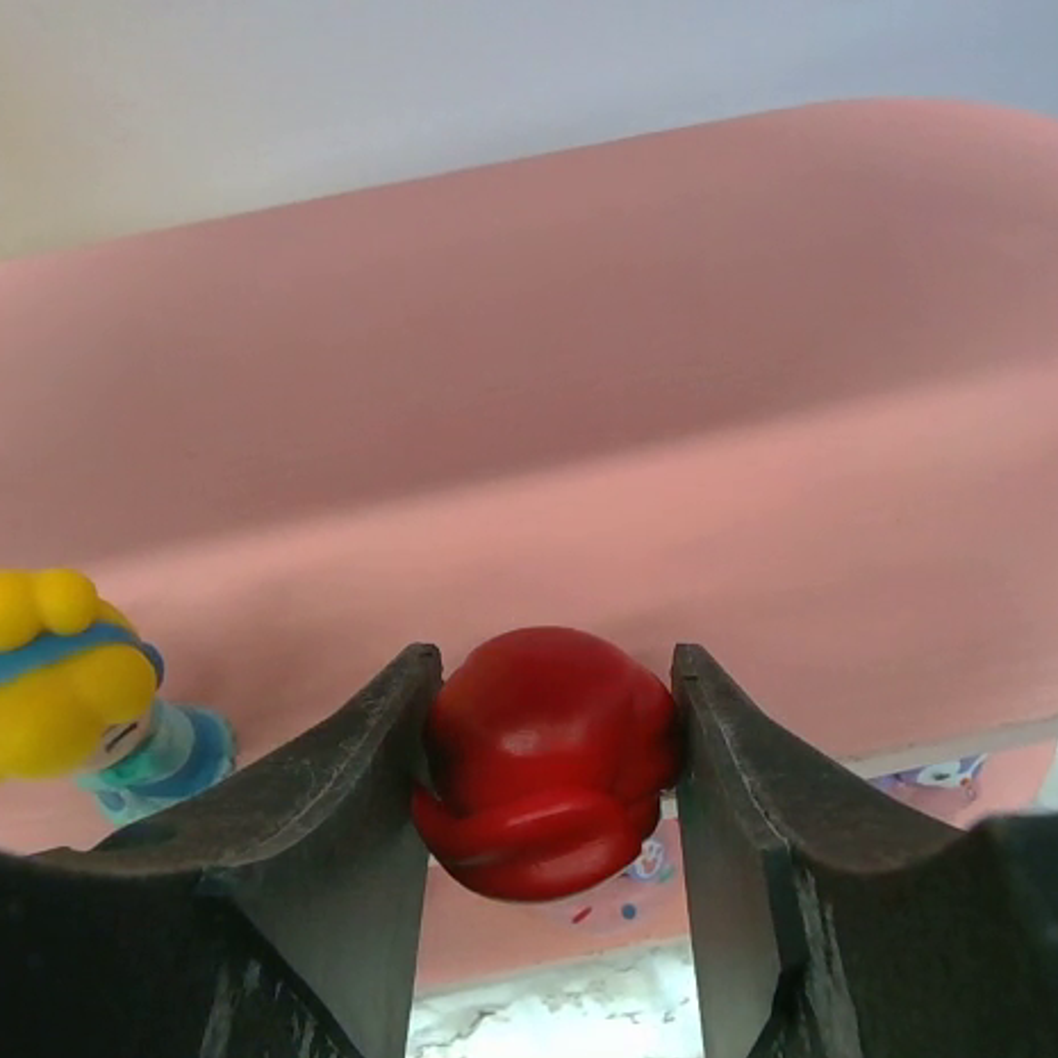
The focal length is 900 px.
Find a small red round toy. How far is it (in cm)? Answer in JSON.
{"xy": [554, 751], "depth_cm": 10.7}
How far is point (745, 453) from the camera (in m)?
0.19
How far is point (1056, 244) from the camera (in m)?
0.21
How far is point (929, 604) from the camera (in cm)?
16.5
